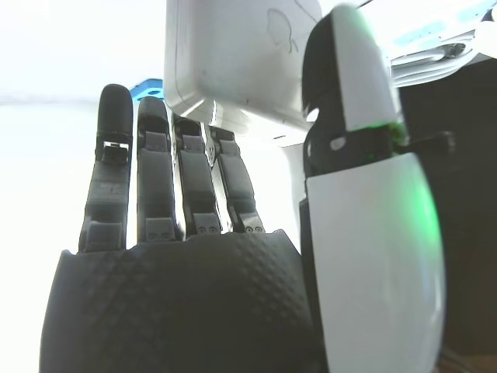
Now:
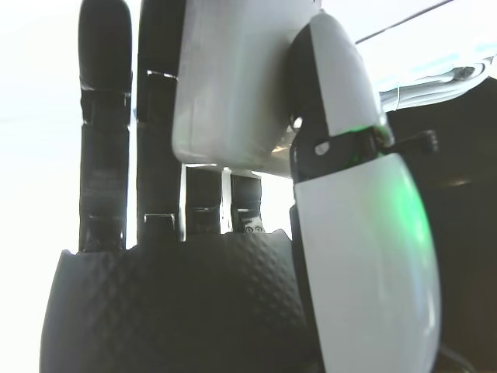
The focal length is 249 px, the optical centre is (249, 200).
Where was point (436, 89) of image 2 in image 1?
[428, 68]
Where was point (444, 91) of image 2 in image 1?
[436, 69]
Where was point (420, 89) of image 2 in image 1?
[412, 68]
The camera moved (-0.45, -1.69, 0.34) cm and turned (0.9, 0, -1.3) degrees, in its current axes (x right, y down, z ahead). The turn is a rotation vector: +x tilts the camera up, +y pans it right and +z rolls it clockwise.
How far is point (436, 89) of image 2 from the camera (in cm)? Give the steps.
Same point in image 1: (428, 68)
Lens distortion: too large to triangulate
Depth by eye ≈ 27.8 cm
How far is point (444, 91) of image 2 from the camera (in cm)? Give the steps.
Same point in image 1: (436, 69)
Lens distortion: too large to triangulate
Depth by eye ≈ 27.8 cm
